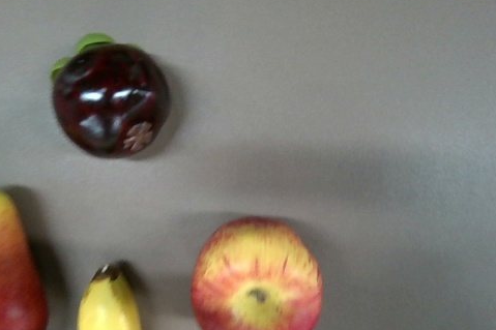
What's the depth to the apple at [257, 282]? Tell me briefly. Looks like 198 mm.
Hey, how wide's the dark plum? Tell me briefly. Around 57 mm across.
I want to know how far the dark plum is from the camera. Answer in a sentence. I'd estimate 194 mm.
